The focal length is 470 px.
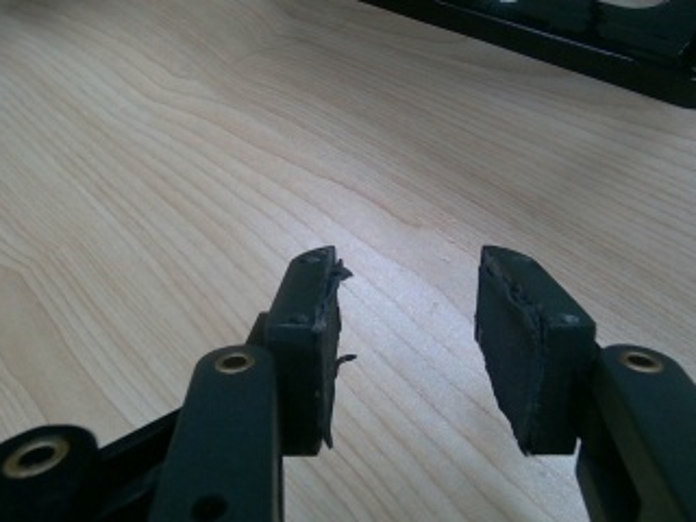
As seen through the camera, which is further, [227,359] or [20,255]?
[20,255]

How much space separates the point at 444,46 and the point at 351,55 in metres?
0.045

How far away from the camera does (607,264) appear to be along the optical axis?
0.148 m

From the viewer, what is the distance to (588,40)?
0.182 metres

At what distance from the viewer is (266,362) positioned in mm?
72

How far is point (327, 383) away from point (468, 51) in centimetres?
18.4

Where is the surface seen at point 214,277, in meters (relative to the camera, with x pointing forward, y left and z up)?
(0.184, 0.051, -0.006)

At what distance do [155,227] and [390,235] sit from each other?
0.102m

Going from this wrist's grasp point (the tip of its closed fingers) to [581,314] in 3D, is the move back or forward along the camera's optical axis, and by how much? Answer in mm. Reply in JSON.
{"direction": "back", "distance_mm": 40}

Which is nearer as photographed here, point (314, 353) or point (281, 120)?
point (314, 353)

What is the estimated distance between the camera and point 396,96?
0.208 meters

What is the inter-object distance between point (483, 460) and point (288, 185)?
0.126 m

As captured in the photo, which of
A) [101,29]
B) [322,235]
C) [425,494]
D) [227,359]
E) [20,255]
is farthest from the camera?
[101,29]

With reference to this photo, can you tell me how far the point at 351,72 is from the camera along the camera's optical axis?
8.75 inches

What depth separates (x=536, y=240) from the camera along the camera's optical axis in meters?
0.158

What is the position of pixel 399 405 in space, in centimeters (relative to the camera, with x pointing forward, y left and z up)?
(14.3, -1.6, -4.4)

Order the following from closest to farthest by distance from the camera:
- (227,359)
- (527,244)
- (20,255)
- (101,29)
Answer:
(227,359) < (527,244) < (20,255) < (101,29)

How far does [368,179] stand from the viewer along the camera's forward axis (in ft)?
0.619

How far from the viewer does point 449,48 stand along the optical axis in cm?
21.5

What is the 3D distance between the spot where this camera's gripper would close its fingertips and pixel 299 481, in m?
0.071

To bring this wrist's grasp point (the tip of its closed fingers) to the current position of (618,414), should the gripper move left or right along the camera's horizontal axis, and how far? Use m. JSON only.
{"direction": "right", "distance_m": 0.021}

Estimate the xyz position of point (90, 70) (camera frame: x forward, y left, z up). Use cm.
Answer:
(27.6, 14.7, 10.9)

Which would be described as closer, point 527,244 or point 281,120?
point 527,244

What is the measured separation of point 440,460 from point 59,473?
0.103 m

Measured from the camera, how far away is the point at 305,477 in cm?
14.0

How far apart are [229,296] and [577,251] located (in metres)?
0.123

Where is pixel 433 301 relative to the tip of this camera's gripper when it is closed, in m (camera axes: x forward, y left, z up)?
(0.045, -0.014, -0.007)
